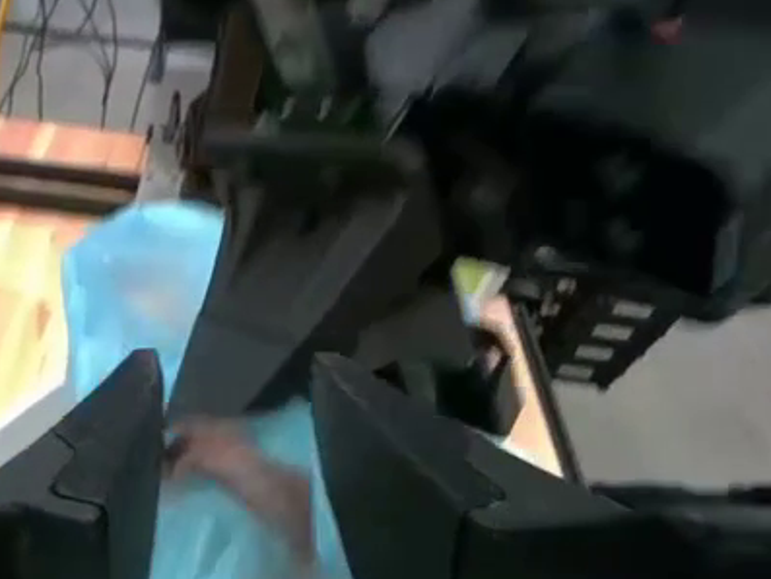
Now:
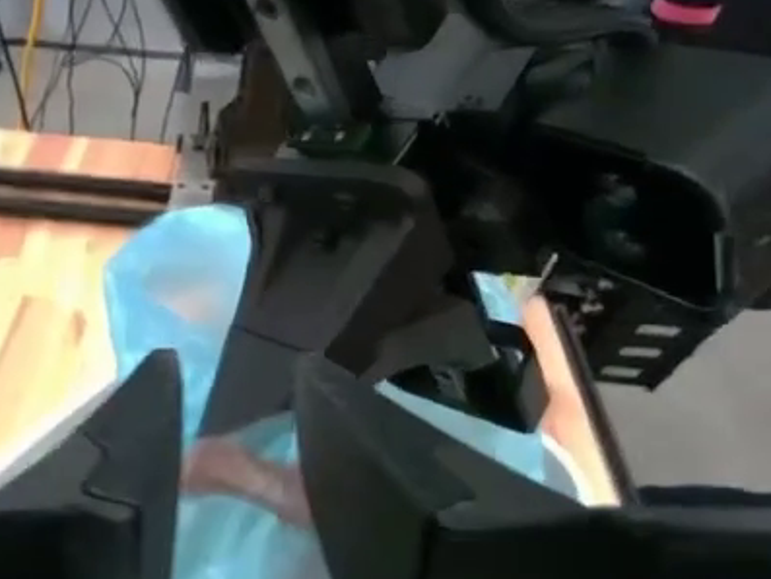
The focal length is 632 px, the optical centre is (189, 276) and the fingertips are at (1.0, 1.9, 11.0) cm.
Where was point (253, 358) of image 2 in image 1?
[222, 349]
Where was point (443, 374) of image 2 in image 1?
[414, 370]
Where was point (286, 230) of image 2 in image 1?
[263, 210]
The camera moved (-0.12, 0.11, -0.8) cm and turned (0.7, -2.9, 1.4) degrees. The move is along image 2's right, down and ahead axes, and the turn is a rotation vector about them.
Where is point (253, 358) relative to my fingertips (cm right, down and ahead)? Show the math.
Same point in image 1: (222, 349)
Lens distortion: small
Without the rotation = (222, 349) rotated by (-0.7, 2.9, -1.4) degrees = (256, 356)
Shift in x = 256 - 253 = 3 px, too small to triangulate
Estimated depth ≈ 15.0 cm
Right of the camera = (x - centre x) · depth / focal length = (253 - 189) · 15.0 / 632 = 1.5 cm
Down from the camera = (y - centre y) · depth / focal length = (358 - 276) · 15.0 / 632 = 1.9 cm
From the fingertips = (right, down, depth) - fingertips = (1.5, 1.9, 15.0) - (1.0, 1.9, 11.0) = (0.5, 0.0, 4.0) cm
Between the fingers? no
